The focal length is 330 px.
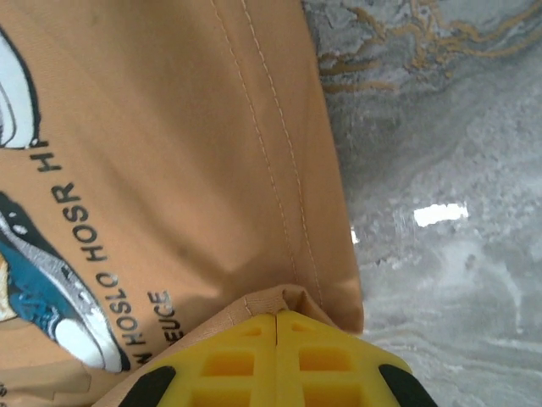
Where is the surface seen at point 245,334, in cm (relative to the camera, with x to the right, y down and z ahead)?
(-0.6, 3.1, 7.8)

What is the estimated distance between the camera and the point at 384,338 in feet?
0.374

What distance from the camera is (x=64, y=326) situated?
12.1 centimetres

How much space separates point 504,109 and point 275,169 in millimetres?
57

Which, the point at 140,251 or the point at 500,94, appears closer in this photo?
the point at 500,94

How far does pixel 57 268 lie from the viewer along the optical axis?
0.360ft

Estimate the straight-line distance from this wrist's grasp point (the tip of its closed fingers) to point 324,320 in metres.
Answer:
0.015

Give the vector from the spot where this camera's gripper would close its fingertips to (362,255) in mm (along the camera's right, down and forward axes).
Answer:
(26, -20, 6)

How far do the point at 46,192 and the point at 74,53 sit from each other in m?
0.042

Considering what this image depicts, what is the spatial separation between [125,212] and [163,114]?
3.2 centimetres

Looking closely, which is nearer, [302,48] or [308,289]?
[302,48]

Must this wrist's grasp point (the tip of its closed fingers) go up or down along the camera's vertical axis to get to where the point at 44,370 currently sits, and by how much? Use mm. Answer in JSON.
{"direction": "down", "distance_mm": 33}

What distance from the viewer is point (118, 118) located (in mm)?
85

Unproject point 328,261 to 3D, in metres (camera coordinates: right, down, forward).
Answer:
(0.017, 0.017, 0.099)

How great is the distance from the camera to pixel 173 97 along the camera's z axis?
82 mm

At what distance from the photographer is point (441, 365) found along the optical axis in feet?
0.385

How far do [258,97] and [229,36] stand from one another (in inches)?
0.59

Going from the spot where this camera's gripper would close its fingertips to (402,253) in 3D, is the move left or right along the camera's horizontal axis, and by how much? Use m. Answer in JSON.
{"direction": "right", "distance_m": 0.038}

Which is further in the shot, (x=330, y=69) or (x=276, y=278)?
(x=276, y=278)

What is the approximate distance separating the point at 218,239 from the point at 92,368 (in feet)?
0.281

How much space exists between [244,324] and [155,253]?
38 millimetres

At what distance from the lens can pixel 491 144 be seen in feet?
0.270

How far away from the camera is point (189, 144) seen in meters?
0.087

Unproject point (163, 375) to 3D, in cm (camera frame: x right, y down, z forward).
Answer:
(-2.0, 3.2, 6.2)

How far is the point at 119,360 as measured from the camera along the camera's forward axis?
128mm
